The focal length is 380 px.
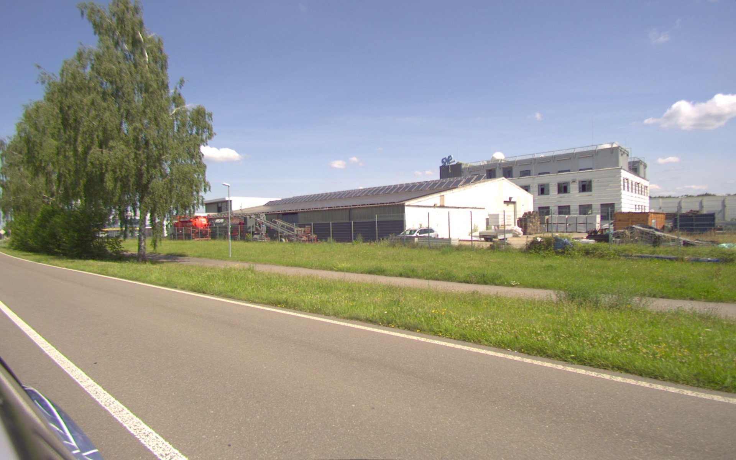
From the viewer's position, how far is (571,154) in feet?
199

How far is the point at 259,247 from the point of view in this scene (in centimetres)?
3585

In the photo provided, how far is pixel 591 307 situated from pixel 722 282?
651cm

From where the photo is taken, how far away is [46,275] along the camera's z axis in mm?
16031

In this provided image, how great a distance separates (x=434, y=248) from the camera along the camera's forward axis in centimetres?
2460

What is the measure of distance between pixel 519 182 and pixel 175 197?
2310 inches

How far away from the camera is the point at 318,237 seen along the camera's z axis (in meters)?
32.6

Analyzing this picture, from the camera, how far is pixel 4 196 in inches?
1967

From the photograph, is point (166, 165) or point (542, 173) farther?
point (542, 173)

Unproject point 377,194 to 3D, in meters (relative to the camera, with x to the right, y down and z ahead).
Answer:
(1.97, -4.26, 48.93)

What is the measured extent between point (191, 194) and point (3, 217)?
44983mm

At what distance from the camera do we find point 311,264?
21393 mm

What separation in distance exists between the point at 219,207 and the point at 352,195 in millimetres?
30070

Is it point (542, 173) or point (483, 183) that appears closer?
point (483, 183)

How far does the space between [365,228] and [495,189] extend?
62.2 feet

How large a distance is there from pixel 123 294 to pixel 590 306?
1202cm

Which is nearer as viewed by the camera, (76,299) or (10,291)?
(76,299)

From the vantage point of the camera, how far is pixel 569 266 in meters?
16.8

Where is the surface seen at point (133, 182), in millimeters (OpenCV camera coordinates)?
(-12473, -2429, 20819)

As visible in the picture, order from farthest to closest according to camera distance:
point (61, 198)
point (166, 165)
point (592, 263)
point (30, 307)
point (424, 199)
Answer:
point (61, 198)
point (424, 199)
point (166, 165)
point (592, 263)
point (30, 307)

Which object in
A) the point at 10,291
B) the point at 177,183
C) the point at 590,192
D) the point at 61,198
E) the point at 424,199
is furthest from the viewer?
the point at 590,192

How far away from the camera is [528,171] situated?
6556 centimetres

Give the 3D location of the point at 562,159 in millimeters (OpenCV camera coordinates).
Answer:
(32312, -10834, 61663)
